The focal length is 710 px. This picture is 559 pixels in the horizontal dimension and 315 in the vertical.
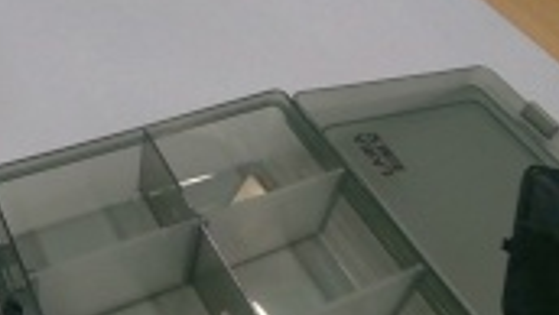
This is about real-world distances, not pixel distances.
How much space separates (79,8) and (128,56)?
0.048 m

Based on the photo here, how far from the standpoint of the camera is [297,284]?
11.44 inches

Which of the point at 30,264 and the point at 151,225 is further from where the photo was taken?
the point at 151,225

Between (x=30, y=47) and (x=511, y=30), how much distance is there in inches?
11.26

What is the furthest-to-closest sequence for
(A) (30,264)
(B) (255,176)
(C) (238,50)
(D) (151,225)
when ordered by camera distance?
1. (C) (238,50)
2. (B) (255,176)
3. (D) (151,225)
4. (A) (30,264)

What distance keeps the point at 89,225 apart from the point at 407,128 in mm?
161

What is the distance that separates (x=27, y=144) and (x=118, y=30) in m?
0.096

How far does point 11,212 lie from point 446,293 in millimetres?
162

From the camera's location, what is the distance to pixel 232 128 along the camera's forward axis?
300 mm

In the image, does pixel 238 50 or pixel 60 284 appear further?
pixel 238 50

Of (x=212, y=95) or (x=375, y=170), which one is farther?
(x=212, y=95)

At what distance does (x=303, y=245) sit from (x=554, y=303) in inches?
8.44

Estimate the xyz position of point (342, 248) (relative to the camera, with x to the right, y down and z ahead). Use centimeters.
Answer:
(2.5, 3.8, 30.4)

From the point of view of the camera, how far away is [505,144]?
1.209ft

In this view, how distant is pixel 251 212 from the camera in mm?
267

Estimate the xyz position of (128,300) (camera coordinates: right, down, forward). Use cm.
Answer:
(-5.8, 5.4, 26.4)

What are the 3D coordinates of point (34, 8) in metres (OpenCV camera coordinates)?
(-0.136, -0.083, 0.377)

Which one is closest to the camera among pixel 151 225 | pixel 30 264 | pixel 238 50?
pixel 30 264

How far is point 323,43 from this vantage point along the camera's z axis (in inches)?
16.01

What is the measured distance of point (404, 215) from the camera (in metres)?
0.317

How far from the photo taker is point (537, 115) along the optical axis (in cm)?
37.8

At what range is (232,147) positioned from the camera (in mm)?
310

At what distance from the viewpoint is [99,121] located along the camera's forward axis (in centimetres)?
32.9
